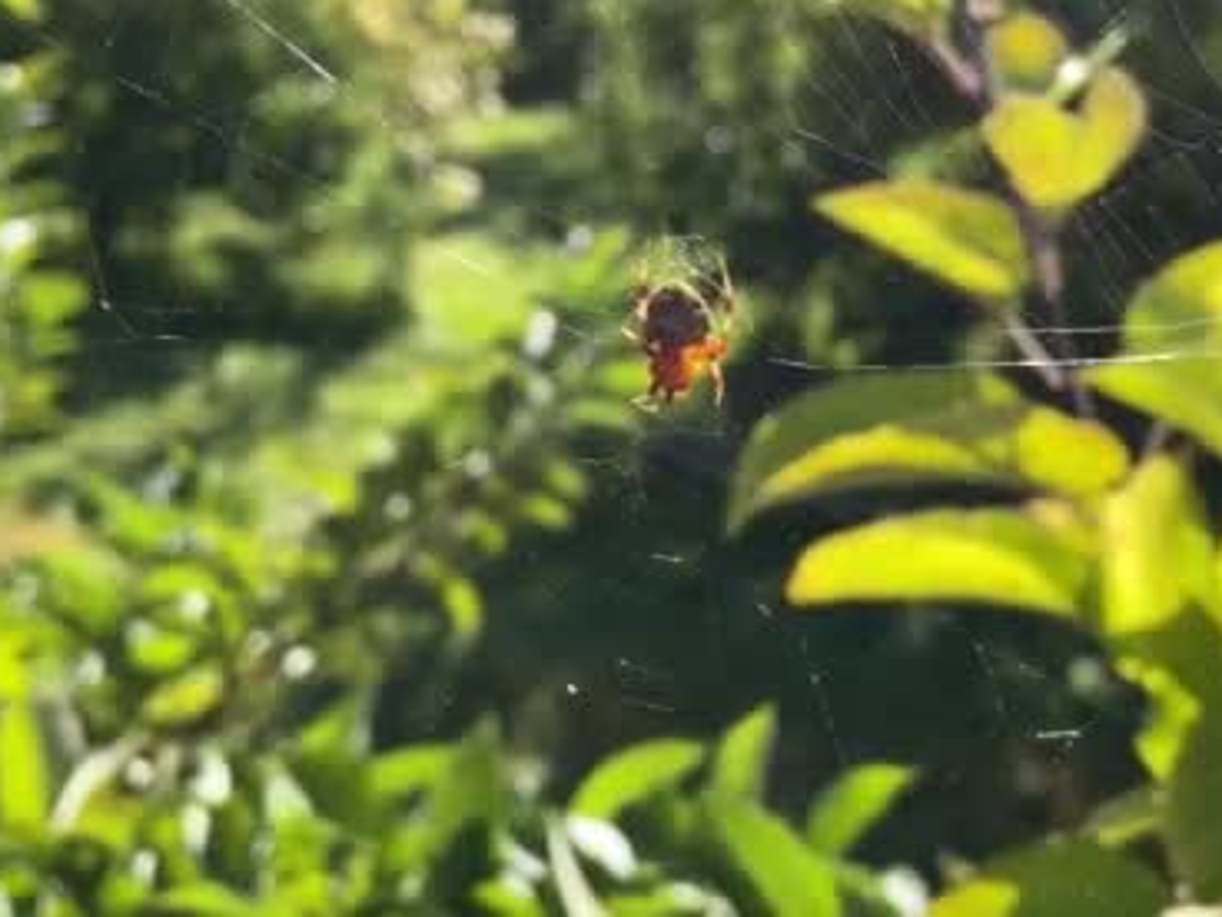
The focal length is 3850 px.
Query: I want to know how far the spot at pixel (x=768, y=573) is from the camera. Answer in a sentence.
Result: Looking through the camera, the spot at pixel (x=768, y=573) is about 81.2cm away.
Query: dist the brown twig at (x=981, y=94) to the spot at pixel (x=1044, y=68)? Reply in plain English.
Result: Straight-line distance, the brown twig at (x=981, y=94) to the spot at pixel (x=1044, y=68): 1.7cm.
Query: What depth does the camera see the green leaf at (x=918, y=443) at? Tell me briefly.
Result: The green leaf at (x=918, y=443) sits 76.5cm from the camera.
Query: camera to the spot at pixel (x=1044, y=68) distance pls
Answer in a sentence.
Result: The distance from the camera to the spot at pixel (x=1044, y=68) comes out to 66.4cm.
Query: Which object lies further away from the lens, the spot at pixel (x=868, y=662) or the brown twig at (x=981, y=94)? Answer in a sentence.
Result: Of the spot at pixel (x=868, y=662) and the brown twig at (x=981, y=94), the camera is farther from the spot at pixel (x=868, y=662).
